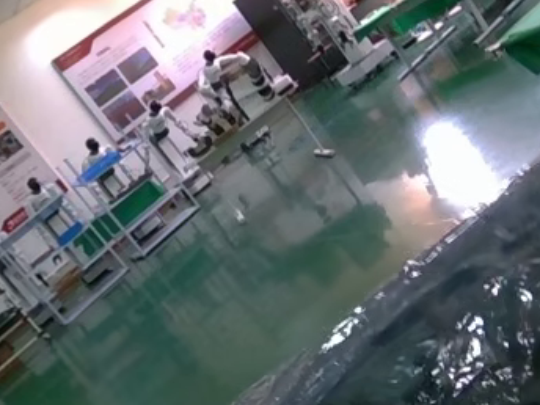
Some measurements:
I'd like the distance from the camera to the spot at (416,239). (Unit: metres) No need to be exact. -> 3.37 m
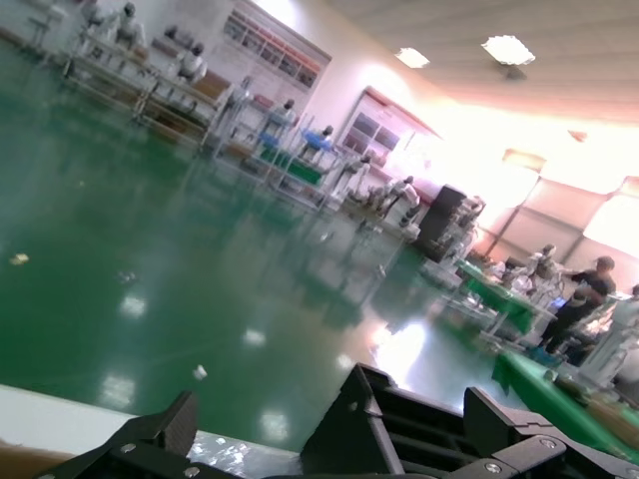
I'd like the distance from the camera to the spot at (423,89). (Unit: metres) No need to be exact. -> 8.43 m
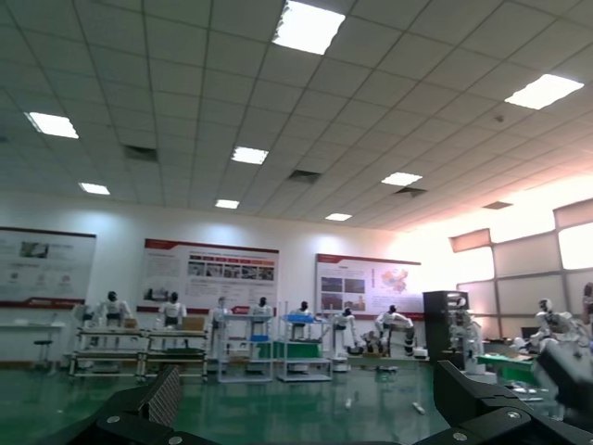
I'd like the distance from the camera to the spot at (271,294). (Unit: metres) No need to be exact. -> 8.63 m
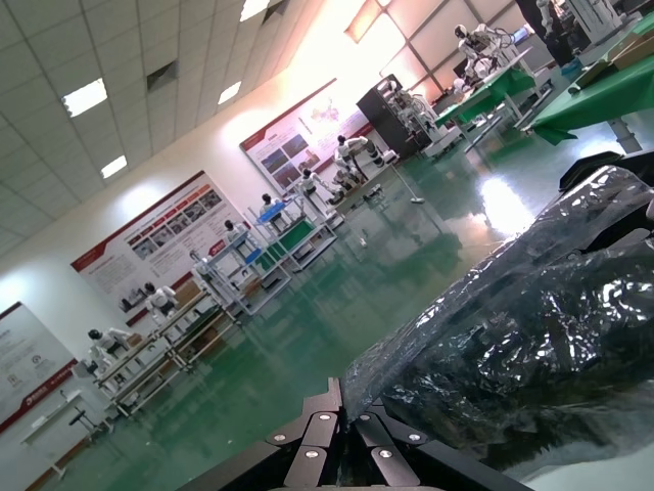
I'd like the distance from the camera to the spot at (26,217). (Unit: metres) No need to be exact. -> 6.43 m
